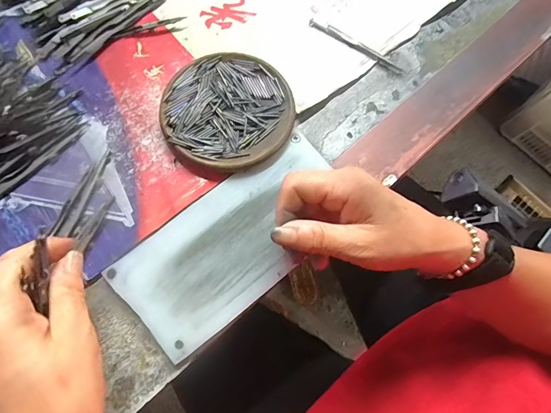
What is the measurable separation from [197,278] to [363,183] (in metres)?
0.15

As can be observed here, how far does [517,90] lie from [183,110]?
1.05m

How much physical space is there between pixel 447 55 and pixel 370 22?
8.4cm

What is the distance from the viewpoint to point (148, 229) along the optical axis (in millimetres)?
305

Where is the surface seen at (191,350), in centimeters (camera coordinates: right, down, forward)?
(-6.3, 10.8, 27.9)

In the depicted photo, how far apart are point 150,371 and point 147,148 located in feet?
0.60

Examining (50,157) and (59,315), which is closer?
(59,315)

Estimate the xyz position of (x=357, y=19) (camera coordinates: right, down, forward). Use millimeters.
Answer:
(83, -188, 371)

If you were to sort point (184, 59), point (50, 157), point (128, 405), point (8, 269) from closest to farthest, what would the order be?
point (8, 269), point (128, 405), point (50, 157), point (184, 59)

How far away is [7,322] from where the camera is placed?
0.635 ft

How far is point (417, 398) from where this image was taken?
354 mm

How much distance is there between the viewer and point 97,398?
8.09 inches

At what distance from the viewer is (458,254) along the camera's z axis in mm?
257

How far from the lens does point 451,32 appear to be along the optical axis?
37.4 cm

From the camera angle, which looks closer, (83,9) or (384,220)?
(384,220)

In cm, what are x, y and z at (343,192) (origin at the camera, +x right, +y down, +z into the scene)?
(4.3, -0.9, 23.8)

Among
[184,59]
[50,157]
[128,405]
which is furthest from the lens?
[184,59]

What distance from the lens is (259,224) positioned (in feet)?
1.00

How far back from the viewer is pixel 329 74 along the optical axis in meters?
0.35

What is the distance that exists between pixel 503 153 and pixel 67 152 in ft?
3.78

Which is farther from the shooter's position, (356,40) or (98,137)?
(356,40)

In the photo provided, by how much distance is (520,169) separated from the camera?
1.09 meters

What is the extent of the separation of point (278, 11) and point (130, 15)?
14.3 centimetres
